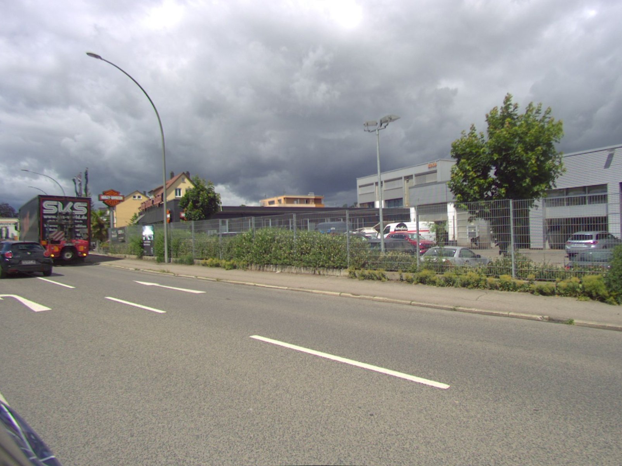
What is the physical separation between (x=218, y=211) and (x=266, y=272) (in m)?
11.0

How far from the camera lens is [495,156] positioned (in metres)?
10.5

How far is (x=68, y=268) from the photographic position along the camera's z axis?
21305 mm

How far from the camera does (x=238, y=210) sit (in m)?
46.2

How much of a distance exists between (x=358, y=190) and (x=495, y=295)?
65.6 metres

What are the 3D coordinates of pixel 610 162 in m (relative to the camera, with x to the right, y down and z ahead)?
(19.01, -4.36, 24.01)

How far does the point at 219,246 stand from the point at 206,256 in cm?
122

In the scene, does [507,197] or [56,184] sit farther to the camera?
[56,184]

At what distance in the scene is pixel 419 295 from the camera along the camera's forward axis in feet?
30.0

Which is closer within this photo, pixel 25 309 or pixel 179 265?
pixel 25 309

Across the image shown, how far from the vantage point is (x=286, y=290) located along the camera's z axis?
431 inches

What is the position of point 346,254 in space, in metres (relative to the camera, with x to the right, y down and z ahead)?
(1.16, 0.70, 12.69)

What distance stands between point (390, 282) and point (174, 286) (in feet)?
22.5

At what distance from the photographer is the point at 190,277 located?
15.0 metres

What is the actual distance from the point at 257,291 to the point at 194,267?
874 centimetres

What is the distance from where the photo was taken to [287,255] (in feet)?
47.5

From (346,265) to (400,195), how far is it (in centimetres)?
5270

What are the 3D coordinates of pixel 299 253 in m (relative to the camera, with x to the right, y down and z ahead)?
(-0.43, 0.72, 14.17)

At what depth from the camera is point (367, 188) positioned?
70926mm

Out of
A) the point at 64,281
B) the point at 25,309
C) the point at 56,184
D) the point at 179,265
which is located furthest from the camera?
the point at 56,184

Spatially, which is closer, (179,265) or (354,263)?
(354,263)

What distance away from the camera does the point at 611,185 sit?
24.0 metres

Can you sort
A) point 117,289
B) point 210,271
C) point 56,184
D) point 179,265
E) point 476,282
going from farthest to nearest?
point 56,184 → point 179,265 → point 210,271 → point 117,289 → point 476,282
